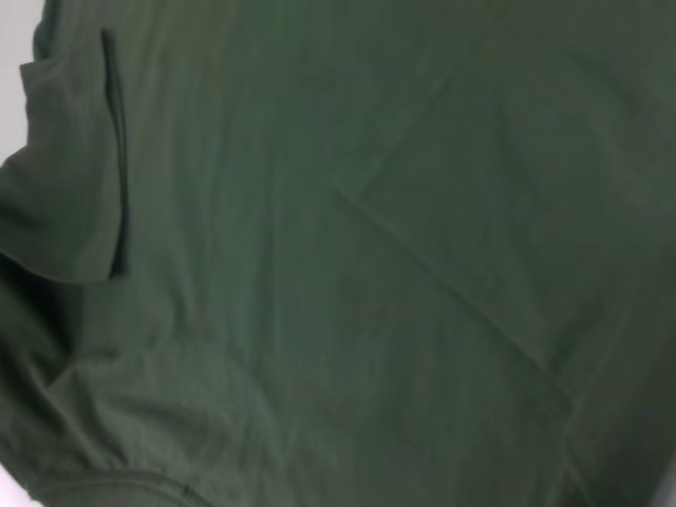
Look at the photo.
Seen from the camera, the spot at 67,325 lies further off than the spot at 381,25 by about 13.3 centimeters.
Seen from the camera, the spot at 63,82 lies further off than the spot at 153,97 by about 7.2 centimeters.
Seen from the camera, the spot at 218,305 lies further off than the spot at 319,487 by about 6.2 centimeters.
